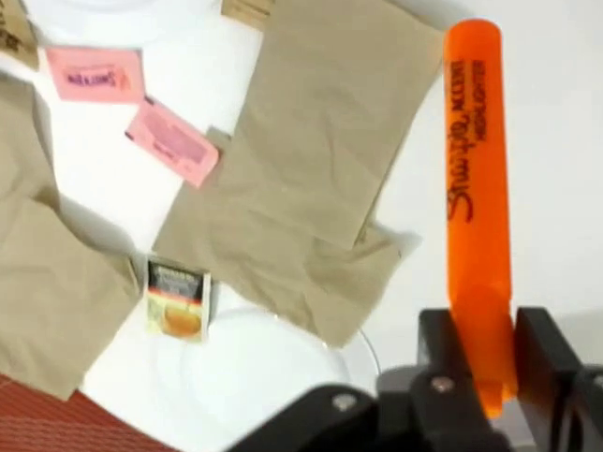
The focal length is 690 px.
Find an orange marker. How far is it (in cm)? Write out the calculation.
Pixel: (478, 208)
Endpoints: (447, 220), (508, 217)
Size in the image = √((508 − 447)² + (220 − 217)²) = 61 px
Actual size ≈ 1.5 cm
Distance from the camera = focal length × actual size ÷ size in the image = 690 × 1.5 ÷ 61 = 17.0 cm
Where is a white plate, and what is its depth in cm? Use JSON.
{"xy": [216, 386], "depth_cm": 56.9}
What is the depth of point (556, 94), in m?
0.434
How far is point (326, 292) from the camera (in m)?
0.505
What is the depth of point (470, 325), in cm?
16.5
